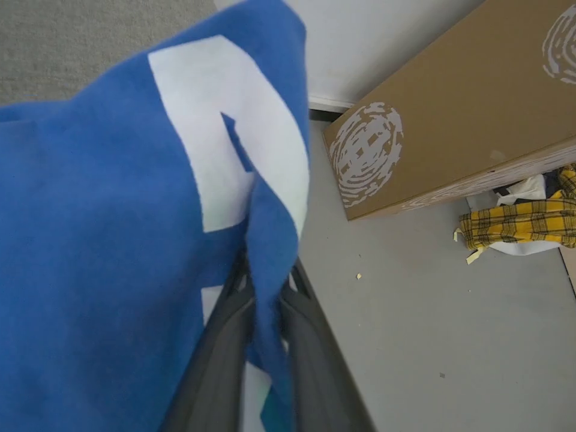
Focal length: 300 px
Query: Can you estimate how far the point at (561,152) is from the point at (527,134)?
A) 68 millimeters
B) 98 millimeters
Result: A) 68 millimeters
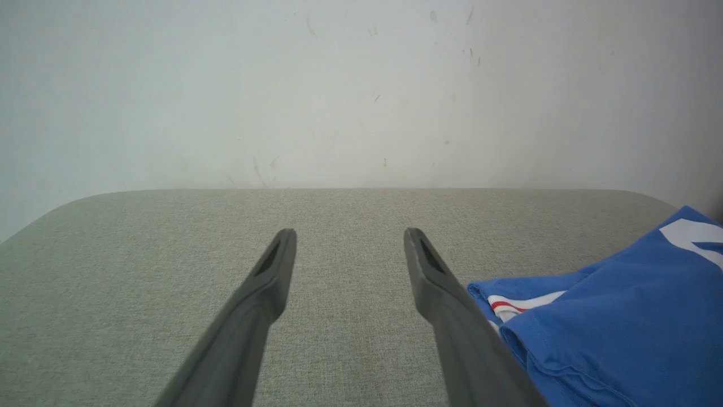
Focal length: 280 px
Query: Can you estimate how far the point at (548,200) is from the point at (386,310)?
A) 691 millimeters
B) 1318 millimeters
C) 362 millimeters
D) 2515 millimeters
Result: C) 362 millimeters
